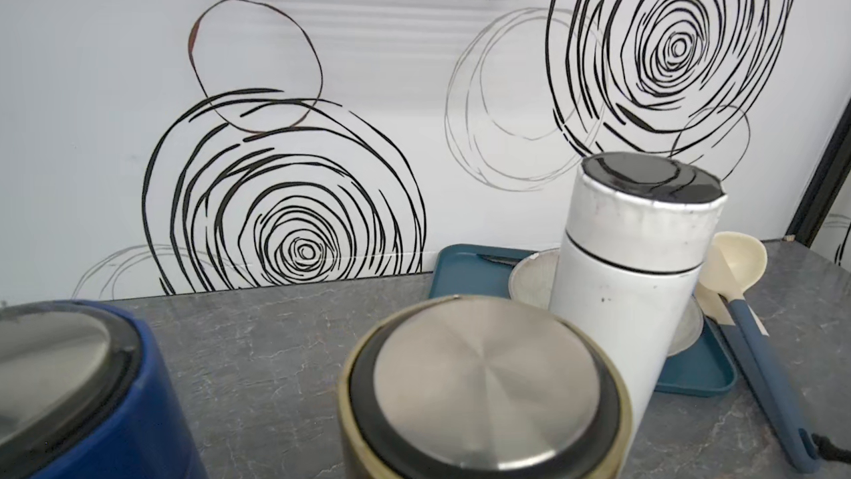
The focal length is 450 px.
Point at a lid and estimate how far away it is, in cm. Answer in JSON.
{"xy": [482, 389], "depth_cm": 9.2}
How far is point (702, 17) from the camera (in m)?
0.526
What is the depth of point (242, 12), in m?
0.426
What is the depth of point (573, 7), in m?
0.491
